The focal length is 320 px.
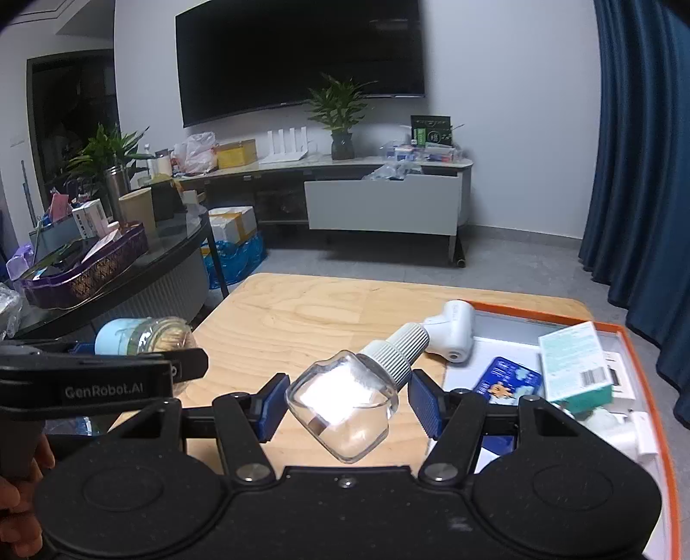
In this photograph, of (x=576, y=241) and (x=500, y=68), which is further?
(x=576, y=241)

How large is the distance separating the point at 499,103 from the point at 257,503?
1.625 metres

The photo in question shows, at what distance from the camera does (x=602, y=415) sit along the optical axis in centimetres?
19.5

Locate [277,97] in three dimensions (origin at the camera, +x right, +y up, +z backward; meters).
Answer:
(-0.349, 1.010, -1.306)

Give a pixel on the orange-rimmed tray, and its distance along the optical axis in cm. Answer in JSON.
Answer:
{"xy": [514, 339], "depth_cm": 33.0}

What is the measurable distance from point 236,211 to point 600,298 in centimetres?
158.9

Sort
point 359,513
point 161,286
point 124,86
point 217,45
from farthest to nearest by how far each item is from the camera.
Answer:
1. point 124,86
2. point 217,45
3. point 161,286
4. point 359,513

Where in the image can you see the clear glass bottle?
(345, 405)

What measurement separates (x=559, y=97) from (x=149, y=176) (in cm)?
214.6

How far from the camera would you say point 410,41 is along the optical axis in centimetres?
103.9

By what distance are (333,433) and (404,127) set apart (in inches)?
60.74

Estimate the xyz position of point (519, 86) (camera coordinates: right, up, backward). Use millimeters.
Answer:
(780, 998, -1069)

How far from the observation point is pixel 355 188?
43.60 inches

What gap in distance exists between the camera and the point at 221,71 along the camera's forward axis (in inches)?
49.42

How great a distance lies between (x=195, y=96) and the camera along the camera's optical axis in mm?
1354

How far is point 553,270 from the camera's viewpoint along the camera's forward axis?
4.061ft

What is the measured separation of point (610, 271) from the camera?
1.066 metres

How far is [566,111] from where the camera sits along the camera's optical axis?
1048mm

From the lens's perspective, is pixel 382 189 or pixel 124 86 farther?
pixel 124 86
